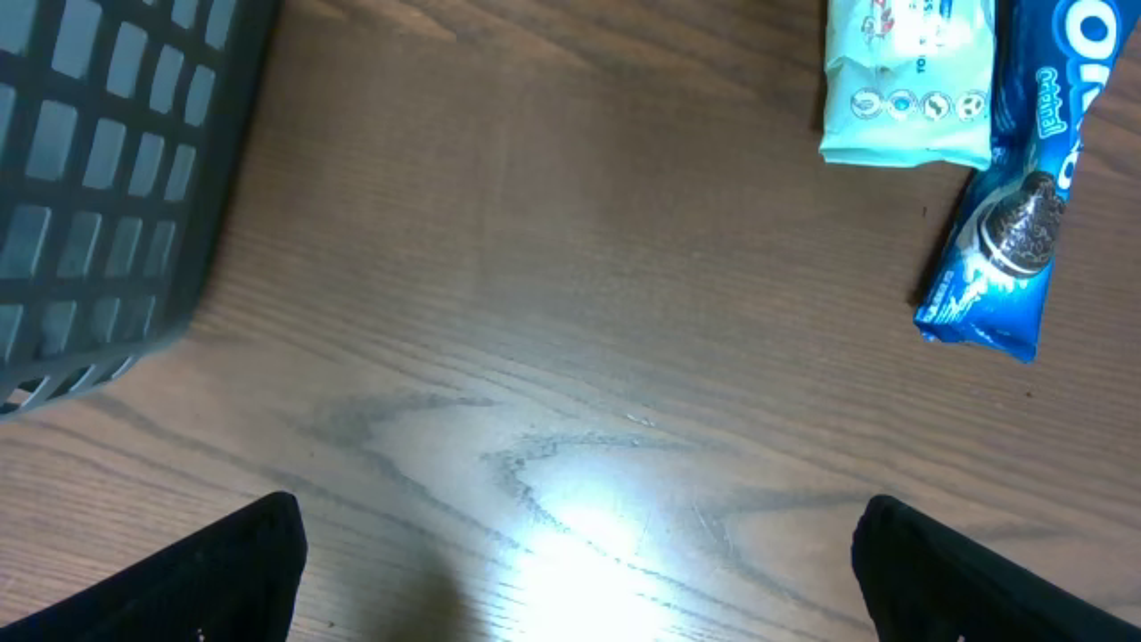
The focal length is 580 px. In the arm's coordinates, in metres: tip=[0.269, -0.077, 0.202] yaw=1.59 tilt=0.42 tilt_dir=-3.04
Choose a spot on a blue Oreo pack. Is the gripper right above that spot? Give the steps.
Blue Oreo pack: pixel (1063, 38)
Where the gripper would land: (586, 371)
Gap right in the picture ≈ 0.203 m
Gap up in the picture ≈ 0.150 m
Picture right, in the arm's axes = (cos(yaw), sin(yaw)) = (cos(1.59), sin(1.59)) = (-0.019, 1.000)
Picture up, in the arm's axes = (-sin(yaw), cos(yaw)) = (-1.000, -0.019)
Move = gap right * picture right + gap up * picture up = 0.203 * (-0.019, 1.000) + 0.150 * (-1.000, -0.019) = (-0.154, 0.200) m
New position = tip + move = (0.269, -0.077) + (-0.154, 0.200) = (0.115, 0.123) m
Length of the move = sqrt((-0.154)^2 + 0.200^2) = 0.252 m
Lined up (within 0.02 m)? 0.252 >= 0.02, so no
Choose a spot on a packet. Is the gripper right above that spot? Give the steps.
Packet: pixel (910, 68)
Where the gripper would land: (586, 371)
Gap right in the picture ≈ 0.145 m
Gap up in the picture ≈ 0.143 m
Picture right, in the arm's axes = (cos(yaw), sin(yaw)) = (cos(1.59), sin(1.59)) = (-0.019, 1.000)
Picture up, in the arm's axes = (-sin(yaw), cos(yaw)) = (-1.000, -0.019)
Move = gap right * picture right + gap up * picture up = 0.145 * (-0.019, 1.000) + 0.143 * (-1.000, -0.019) = (-0.146, 0.142) m
New position = tip + move = (0.269, -0.077) + (-0.146, 0.142) = (0.123, 0.065) m
Length of the move = sqrt((-0.146)^2 + 0.142^2) = 0.204 m
Lined up (within 0.02 m)? 0.204 >= 0.02, so no
